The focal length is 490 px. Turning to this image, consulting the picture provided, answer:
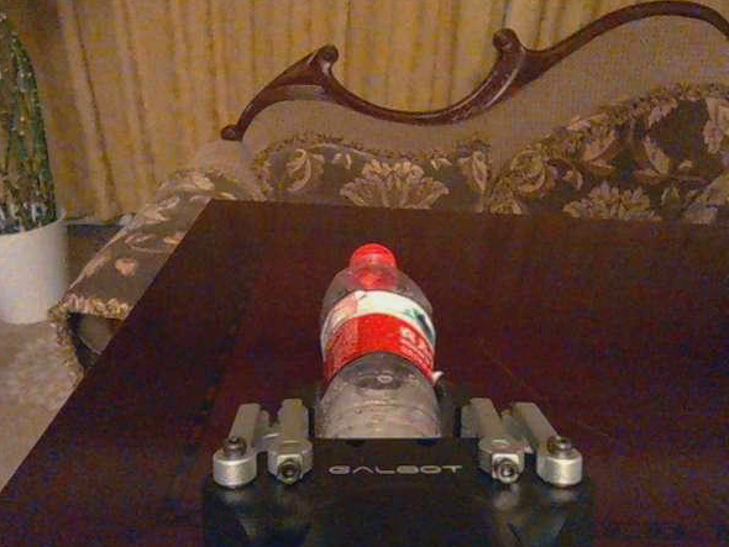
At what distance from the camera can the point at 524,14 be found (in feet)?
6.440

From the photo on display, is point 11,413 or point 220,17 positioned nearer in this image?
point 11,413

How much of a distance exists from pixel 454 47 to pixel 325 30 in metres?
0.532

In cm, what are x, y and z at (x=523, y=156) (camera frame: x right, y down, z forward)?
(47.3, -35.0, 146.5)

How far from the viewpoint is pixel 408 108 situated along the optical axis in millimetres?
2150

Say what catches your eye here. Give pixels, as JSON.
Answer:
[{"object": "clear bottle", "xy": [377, 345]}]

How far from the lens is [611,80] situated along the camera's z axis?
1.527 metres

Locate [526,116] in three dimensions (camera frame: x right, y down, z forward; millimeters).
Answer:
(526, -508, 1591)

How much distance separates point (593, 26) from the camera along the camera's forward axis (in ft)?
5.096

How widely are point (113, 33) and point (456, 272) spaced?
208.6 cm

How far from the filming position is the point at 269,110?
157.0 cm

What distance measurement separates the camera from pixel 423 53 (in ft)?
6.722

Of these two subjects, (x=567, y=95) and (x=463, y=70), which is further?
(x=463, y=70)

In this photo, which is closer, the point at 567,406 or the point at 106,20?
the point at 567,406

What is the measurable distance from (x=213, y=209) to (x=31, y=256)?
1.403 metres

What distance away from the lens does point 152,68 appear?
2007 mm

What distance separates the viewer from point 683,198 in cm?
143.8

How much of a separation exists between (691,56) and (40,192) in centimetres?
215.6
